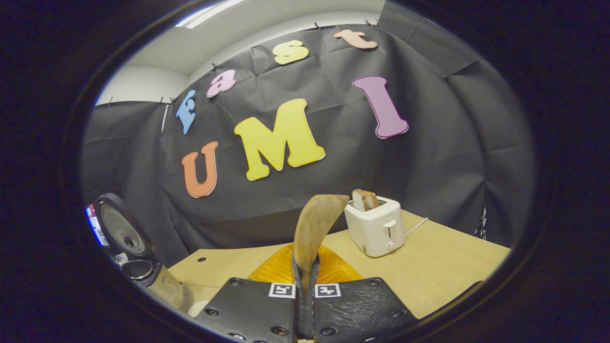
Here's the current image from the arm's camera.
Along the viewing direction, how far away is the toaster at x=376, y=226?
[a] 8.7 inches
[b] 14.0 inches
b
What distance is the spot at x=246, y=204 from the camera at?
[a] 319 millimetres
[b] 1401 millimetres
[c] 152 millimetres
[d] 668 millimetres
d
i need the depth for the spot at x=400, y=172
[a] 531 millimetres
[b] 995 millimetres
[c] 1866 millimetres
a
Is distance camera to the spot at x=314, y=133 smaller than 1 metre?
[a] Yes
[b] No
a
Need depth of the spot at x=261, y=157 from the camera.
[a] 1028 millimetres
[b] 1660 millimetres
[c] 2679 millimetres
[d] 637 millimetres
d
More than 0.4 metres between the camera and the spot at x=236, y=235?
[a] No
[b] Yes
b
